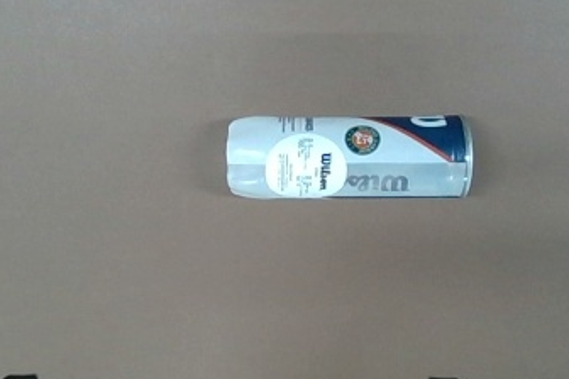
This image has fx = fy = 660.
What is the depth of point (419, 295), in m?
0.662
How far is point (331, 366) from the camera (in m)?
0.678
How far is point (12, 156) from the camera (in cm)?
64.8
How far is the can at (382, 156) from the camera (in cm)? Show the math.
True span: about 21.3 cm
Opposite edges: (227, 158), (471, 156)
Apparent span = sqrt((471 - 227)^2 + (158 - 156)^2) = 244 px
Depth = focal length * true span / apparent span = 660 * 21.3 / 244 = 57.6 cm
